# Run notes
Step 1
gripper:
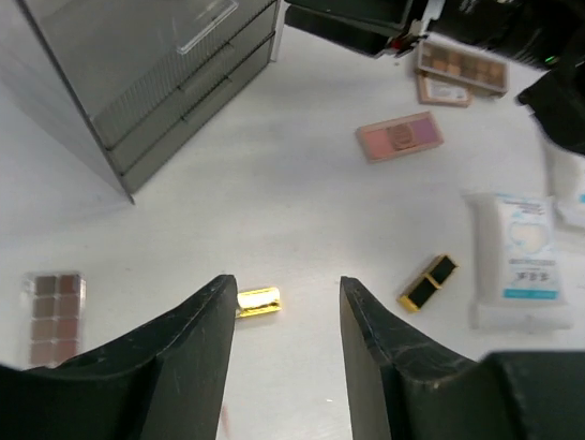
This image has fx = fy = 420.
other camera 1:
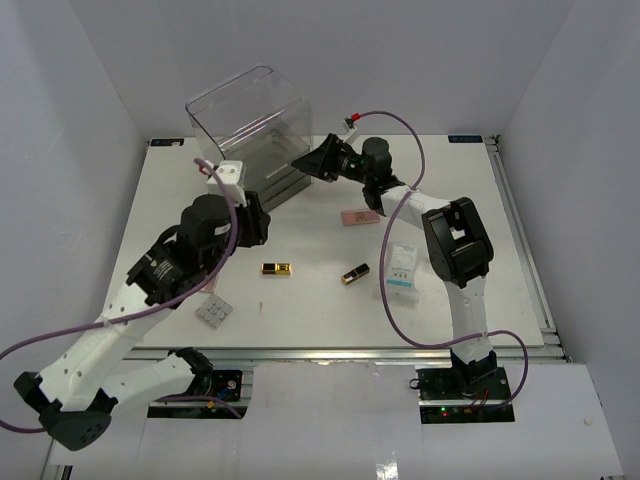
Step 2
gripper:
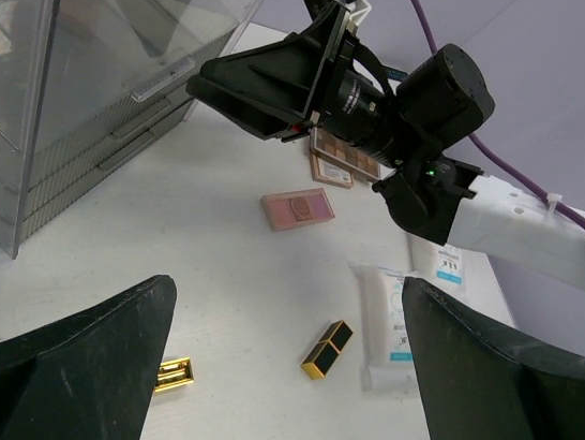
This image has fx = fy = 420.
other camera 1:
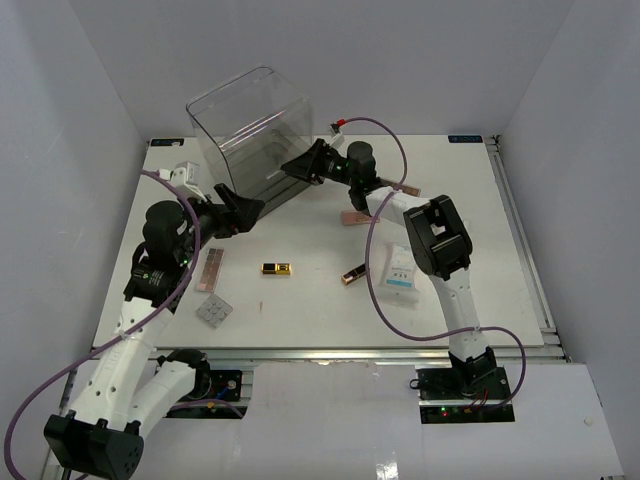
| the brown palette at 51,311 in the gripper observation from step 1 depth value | 0.401 m |
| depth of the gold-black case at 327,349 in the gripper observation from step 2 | 0.472 m |
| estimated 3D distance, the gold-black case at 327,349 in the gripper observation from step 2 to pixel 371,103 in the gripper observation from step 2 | 0.272 m |
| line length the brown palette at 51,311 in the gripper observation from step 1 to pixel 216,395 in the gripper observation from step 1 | 0.350 m |
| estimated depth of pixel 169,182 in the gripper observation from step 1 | 0.463 m |
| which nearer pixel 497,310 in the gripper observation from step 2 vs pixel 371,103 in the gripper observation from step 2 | pixel 371,103 in the gripper observation from step 2 |
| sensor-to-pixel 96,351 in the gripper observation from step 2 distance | 0.096 m |
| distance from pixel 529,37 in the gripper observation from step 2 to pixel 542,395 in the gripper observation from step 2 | 0.905 m |
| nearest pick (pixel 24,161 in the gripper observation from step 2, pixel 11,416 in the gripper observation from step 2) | pixel 11,416 in the gripper observation from step 2 |
